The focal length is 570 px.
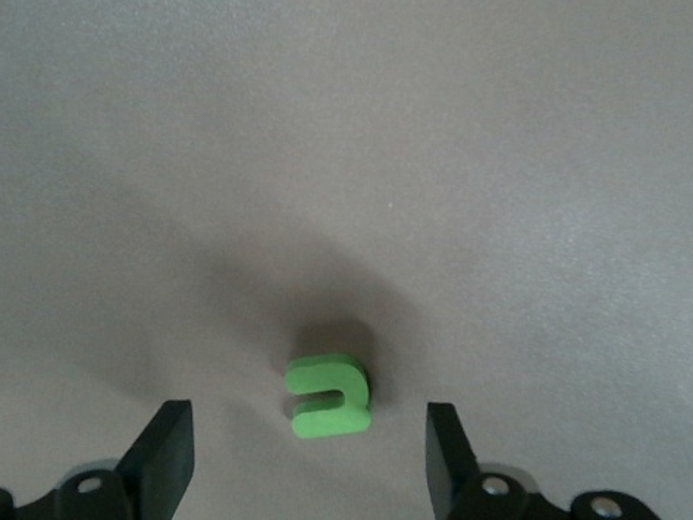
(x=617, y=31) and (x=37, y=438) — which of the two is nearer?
(x=617, y=31)

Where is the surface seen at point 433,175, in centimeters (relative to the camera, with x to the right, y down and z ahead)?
(2.5, -2.4, 16.3)

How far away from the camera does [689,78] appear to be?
0.158 meters

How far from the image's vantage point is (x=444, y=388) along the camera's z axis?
0.177 meters

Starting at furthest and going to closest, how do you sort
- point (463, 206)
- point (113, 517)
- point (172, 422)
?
point (463, 206) → point (172, 422) → point (113, 517)

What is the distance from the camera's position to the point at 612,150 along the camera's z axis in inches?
6.38

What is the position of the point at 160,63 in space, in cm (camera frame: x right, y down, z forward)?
(-5.1, -5.4, 15.4)

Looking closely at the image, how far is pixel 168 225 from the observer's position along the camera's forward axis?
0.164m

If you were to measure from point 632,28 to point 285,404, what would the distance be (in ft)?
0.487

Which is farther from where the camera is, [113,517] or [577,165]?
[577,165]

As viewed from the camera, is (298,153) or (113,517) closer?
(113,517)

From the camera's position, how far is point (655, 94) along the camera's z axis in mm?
159

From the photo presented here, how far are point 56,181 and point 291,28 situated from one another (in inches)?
3.14

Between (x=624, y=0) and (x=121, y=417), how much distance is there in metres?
0.191

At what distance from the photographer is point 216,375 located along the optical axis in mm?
175

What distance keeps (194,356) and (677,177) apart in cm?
15.2

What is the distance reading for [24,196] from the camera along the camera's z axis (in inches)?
6.36

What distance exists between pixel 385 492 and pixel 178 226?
106 millimetres

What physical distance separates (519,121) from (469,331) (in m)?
0.063

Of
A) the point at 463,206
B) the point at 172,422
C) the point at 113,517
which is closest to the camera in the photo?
the point at 113,517

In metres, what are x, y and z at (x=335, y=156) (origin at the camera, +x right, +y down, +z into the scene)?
(-0.003, -0.030, 0.161)

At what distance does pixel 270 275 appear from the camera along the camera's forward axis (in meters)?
0.168

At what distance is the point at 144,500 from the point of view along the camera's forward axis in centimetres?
12.2
